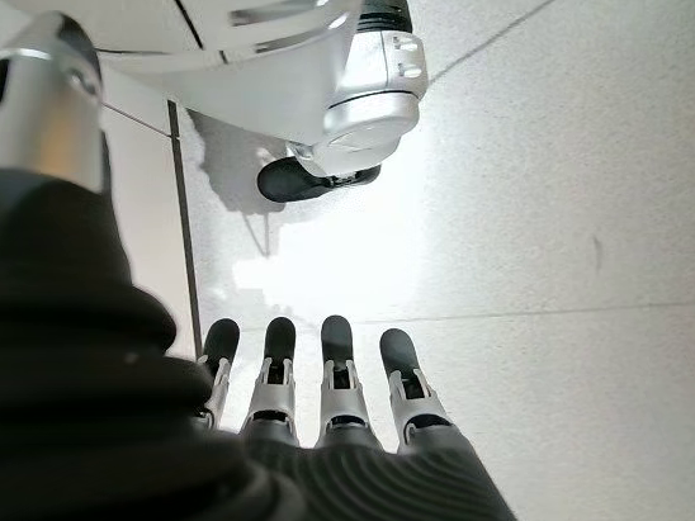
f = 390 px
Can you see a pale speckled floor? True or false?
True.
